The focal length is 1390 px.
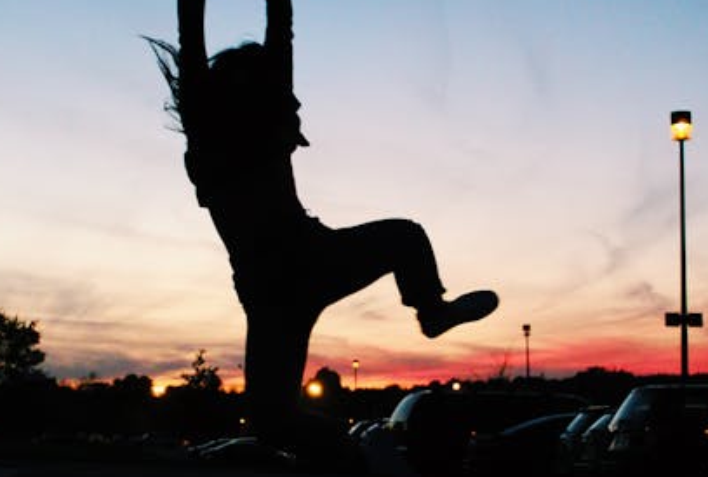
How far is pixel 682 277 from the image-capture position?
80.3 ft

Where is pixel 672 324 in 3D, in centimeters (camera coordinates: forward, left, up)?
(2403, -556, -151)

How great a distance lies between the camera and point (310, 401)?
12.9m

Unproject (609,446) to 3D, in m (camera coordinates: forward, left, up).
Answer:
(18.11, -3.36, -2.73)

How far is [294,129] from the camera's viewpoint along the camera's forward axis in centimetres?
1229

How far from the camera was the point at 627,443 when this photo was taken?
17801 millimetres

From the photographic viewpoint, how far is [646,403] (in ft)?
59.2

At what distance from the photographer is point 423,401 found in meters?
22.8

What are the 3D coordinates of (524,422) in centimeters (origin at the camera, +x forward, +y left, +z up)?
(2224, -274, -295)

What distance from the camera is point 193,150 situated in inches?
482

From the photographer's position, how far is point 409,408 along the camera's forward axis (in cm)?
2299

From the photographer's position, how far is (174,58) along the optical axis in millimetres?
12383
